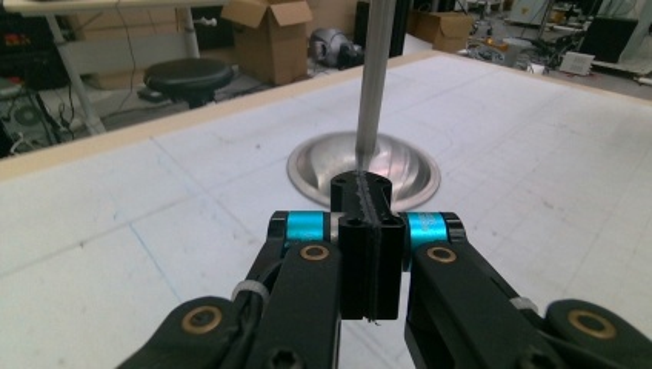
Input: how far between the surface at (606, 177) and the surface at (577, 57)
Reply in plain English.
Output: Approximately 3.24 m.
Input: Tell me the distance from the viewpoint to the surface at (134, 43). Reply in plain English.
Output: Somewhere near 1.75 m.
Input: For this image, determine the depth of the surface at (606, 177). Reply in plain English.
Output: 0.33 m.
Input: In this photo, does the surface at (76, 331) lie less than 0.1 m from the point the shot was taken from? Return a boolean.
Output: False
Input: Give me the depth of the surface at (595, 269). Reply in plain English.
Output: Roughly 0.23 m.
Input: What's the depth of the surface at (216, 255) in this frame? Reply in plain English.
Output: Approximately 0.23 m.
